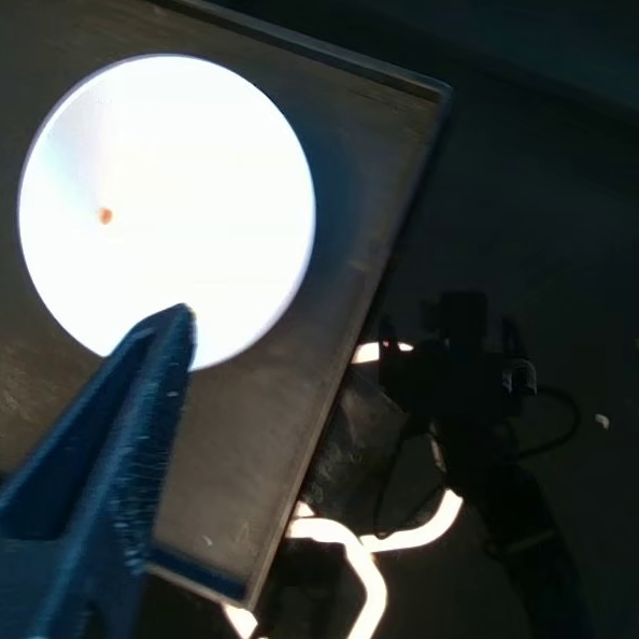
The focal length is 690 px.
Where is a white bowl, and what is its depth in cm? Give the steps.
Position in the image: (166, 204)
Edges: (21, 188), (313, 229)
Apparent size = √((313 - 21)² + (229 - 188)²) = 295 px
Physical size ≈ 12.3 cm
Distance = focal length · physical size / apparent size = 690 · 12.3 / 295 = 28.8 cm
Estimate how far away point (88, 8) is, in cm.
32.1
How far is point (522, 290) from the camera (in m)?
0.30
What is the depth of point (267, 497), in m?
0.32
